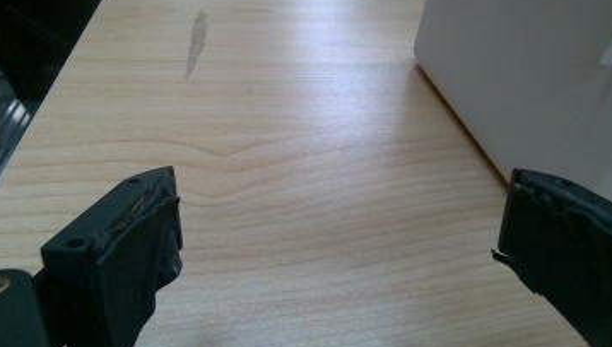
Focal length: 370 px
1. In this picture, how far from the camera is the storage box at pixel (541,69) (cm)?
14.2 centimetres
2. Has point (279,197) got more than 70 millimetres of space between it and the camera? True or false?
True
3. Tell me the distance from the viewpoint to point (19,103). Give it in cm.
116.3 centimetres
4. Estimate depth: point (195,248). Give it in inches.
5.2 inches
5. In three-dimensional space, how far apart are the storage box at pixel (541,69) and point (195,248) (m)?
0.146 metres
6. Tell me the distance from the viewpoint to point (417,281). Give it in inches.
5.2 inches
